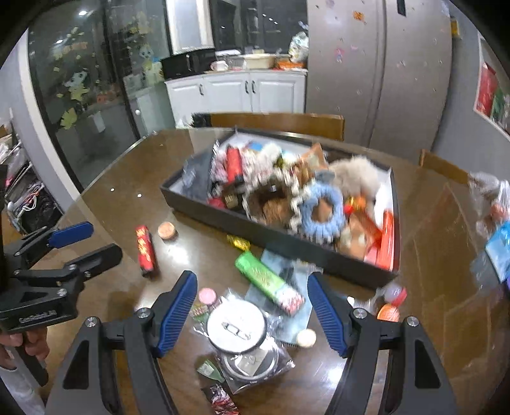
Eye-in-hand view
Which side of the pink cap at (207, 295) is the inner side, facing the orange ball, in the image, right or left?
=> right
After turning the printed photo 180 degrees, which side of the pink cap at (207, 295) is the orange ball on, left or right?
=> left
